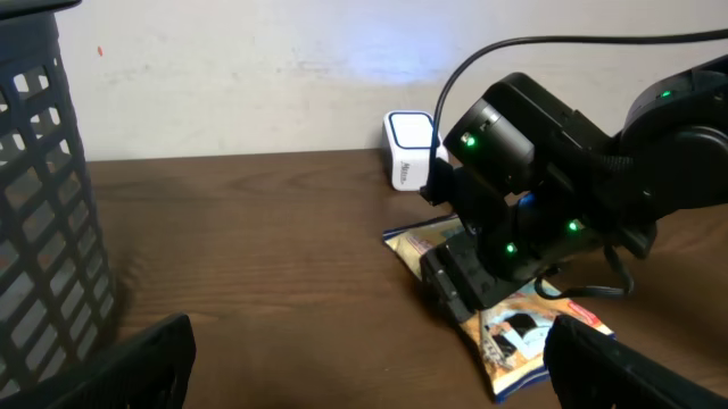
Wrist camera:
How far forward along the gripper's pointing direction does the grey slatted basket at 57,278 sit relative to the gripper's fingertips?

The grey slatted basket at 57,278 is 12.3 centimetres ahead.

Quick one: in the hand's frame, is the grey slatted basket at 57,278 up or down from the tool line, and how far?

Shift 7.7 centimetres down.

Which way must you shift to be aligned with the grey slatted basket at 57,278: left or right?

Left, I think.

